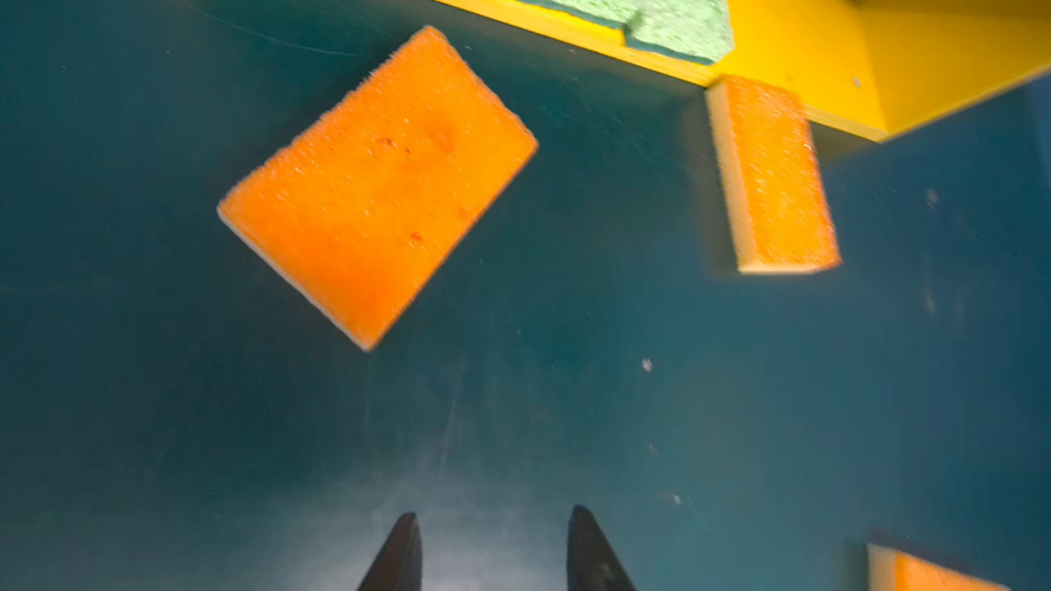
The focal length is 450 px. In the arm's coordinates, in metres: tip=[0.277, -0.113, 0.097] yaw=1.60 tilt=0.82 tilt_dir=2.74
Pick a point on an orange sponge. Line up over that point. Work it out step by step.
Orange sponge: at (376, 186)
Spot straight below the gripper: (391, 472)
Error right in the picture ≈ -0.016 m
Error up in the picture ≈ 0.098 m
Picture right, in the arm's axes = (cos(yaw), sin(yaw)) = (cos(1.60), sin(1.60)) = (-0.029, 1.000)
Picture up, in the arm's axes = (-sin(yaw), cos(yaw)) = (-1.000, -0.029)
Move = error right × picture right + error up × picture up = -0.016 × (-0.029, 1.000) + 0.098 × (-1.000, -0.029) = (-0.098, -0.019) m
New position = tip + move = (0.277, -0.113) + (-0.098, -0.019) = (0.179, -0.132) m
Length of the move = √((-0.098)² + (-0.019)²) = 0.100 m
Lined up before moving (within 0.02 m)? 0.100 ≥ 0.02, so no
